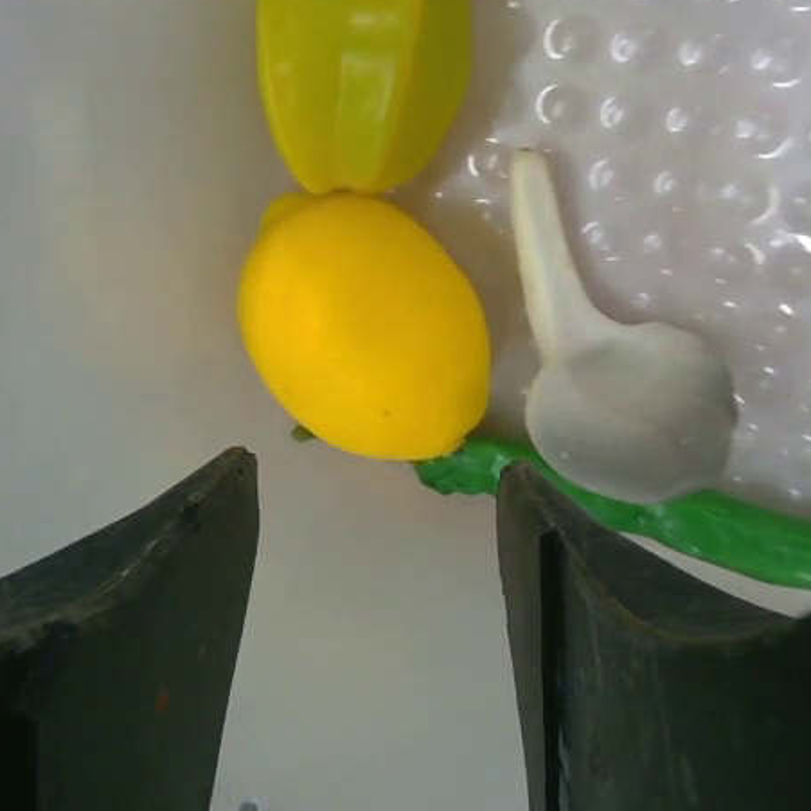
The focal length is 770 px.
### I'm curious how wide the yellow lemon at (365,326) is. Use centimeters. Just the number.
7.3

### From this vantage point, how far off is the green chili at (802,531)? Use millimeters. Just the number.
226

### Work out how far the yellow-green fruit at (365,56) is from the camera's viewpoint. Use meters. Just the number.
0.190

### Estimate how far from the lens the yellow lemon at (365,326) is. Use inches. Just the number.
8.1

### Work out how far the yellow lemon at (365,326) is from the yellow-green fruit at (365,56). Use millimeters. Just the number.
68

